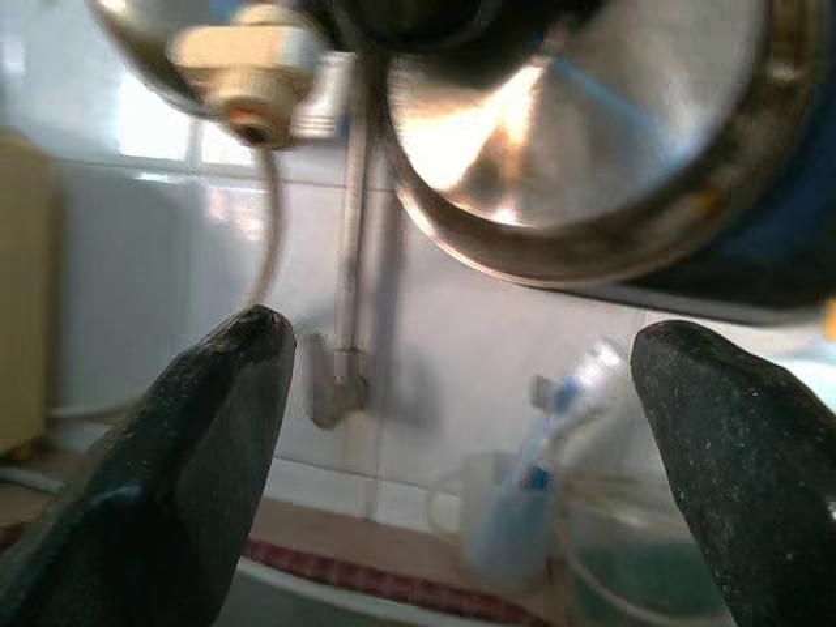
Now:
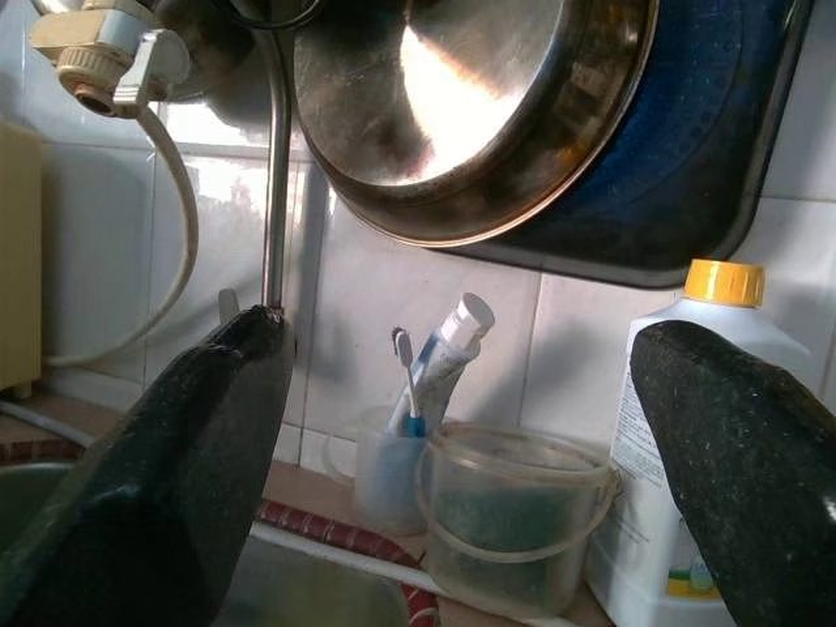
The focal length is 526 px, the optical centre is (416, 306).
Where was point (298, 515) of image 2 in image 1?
[404, 581]
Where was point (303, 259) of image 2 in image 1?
[379, 295]
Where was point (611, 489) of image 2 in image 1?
hidden
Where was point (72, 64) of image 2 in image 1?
[242, 89]
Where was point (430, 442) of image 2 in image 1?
[571, 496]
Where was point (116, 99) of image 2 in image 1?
[298, 131]
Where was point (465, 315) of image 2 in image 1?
[614, 362]
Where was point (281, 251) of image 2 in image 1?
[362, 288]
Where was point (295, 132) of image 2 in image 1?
[376, 160]
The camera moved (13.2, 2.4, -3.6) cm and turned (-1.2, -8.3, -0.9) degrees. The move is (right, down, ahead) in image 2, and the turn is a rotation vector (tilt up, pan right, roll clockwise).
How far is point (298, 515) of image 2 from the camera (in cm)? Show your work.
Same point in image 1: (404, 581)
Lens distortion: small
Without the rotation = (404, 581) rotated by (1.2, 8.3, 0.9) degrees = (476, 569)
Disparity in x = 476 - 298 = 178 px
Pixels from centre = 476 - 416 = 60 px
Depth = (focal length * move right - pixels from centre * move ahead) / disparity = (526 * 13.2 - 60 * (-3.6)) / 178 = (6943.2 - (-216)) / 178 = 7159.2 / 178 = 40.2 cm
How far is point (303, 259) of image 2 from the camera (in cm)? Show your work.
Same point in image 1: (379, 295)
Lens distortion: small
Without the rotation = (379, 295) rotated by (1.2, 8.3, 0.9) degrees = (456, 284)
Disparity in x = 456 - 303 = 153 px
Pixels from centre = 456 - 416 = 40 px
Depth = (focal length * move right - pixels from centre * move ahead) / disparity = (526 * 13.2 - 40 * (-3.6)) / 153 = (6943.2 - (-144)) / 153 = 7087.2 / 153 = 46.3 cm
